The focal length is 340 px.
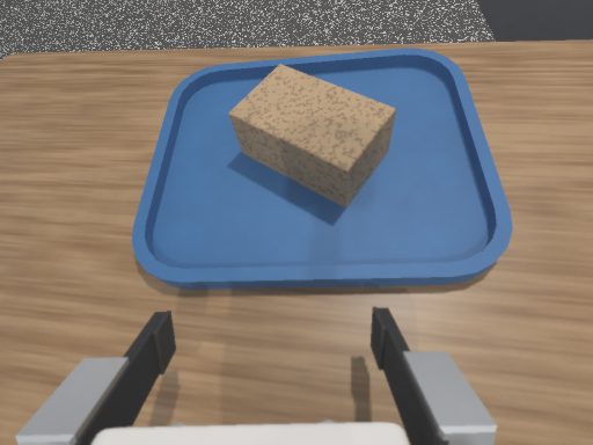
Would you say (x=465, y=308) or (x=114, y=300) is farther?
(x=114, y=300)

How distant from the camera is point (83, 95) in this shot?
0.299 m

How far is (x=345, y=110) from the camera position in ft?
0.649

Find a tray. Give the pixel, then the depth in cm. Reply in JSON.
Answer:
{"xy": [297, 225], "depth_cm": 20.8}

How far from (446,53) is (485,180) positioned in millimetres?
137

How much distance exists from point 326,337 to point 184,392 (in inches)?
3.04

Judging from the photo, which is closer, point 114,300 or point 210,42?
point 114,300

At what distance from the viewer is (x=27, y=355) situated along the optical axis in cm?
19.0

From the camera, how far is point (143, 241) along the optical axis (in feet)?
0.665

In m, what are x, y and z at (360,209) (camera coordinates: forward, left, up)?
(0.209, -0.040, 0.008)

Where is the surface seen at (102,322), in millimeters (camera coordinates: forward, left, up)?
(194, 112, -58)

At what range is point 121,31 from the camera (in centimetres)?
34.6

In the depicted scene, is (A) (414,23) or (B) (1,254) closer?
(B) (1,254)

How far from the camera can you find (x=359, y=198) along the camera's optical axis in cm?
21.3

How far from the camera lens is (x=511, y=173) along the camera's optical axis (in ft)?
0.701

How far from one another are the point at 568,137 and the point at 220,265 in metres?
0.240

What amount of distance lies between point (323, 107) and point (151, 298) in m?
0.153

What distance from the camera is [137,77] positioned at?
0.304 metres

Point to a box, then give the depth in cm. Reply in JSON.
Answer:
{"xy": [314, 132], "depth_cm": 19.2}
